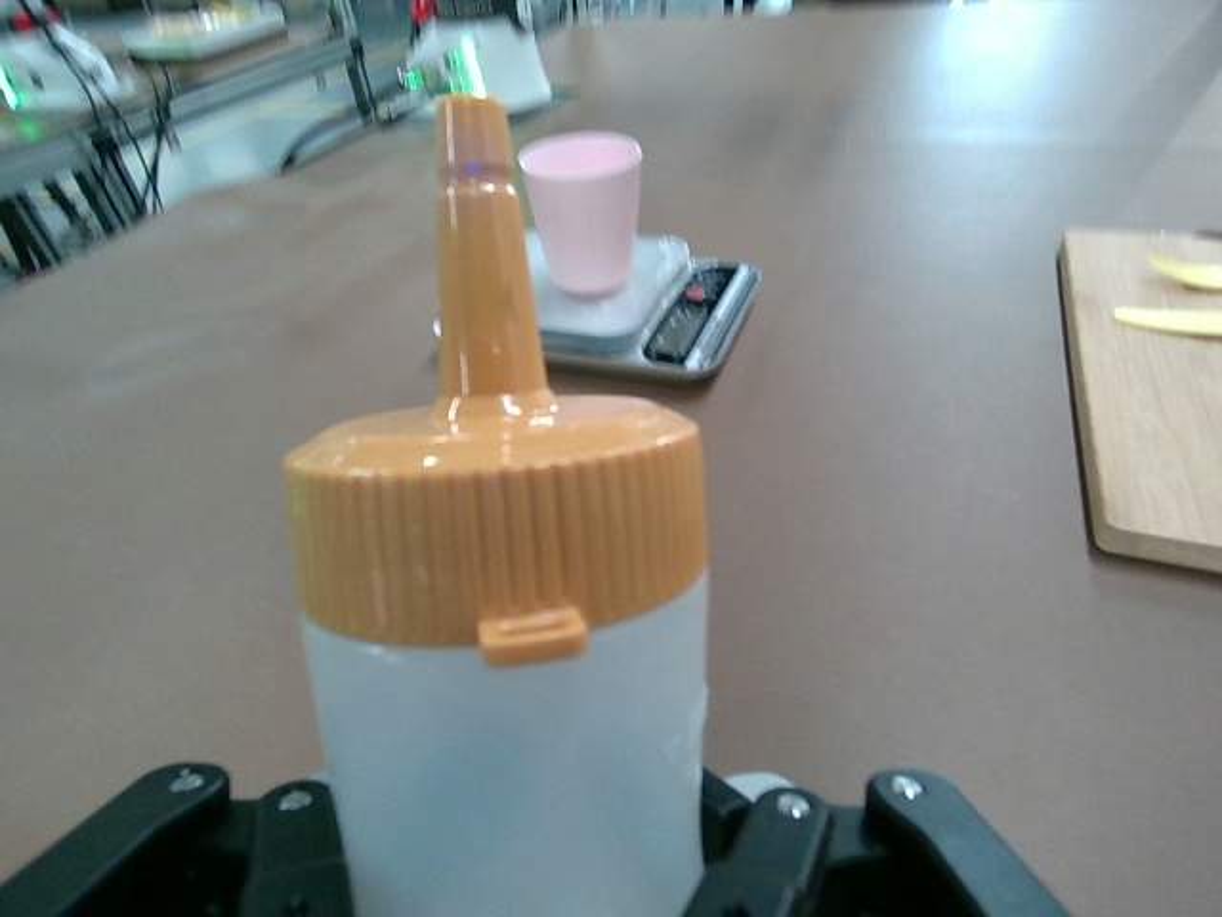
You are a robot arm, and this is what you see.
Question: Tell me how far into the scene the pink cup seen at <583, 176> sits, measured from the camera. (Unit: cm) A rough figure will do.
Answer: 43

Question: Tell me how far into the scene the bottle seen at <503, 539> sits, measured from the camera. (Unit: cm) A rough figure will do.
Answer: 7

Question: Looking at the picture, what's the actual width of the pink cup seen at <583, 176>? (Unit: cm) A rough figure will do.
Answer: 7

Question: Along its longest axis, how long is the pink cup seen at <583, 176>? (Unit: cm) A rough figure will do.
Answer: 10

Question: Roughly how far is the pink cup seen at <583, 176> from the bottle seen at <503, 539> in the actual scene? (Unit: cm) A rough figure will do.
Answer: 40

